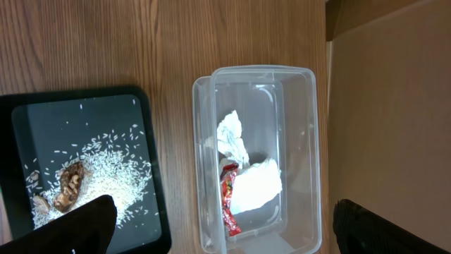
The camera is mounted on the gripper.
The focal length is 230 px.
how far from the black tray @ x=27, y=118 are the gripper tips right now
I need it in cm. roughly 35.1 centimeters
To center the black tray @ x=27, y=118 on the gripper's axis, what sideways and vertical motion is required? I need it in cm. To center the black tray @ x=27, y=118 on the tool axis, the gripper moves 27.4 centimeters to the left and 5.4 centimeters down.
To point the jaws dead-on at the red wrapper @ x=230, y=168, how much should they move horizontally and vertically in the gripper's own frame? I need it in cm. The gripper should go 0.7 centimeters to the right and 15.6 centimeters down.
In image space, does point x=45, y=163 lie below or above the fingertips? Point x=45, y=163 appears above the fingertips in the picture.
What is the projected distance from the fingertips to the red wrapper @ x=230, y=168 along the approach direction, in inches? 9.5 inches ahead.
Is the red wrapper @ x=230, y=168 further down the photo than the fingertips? No.
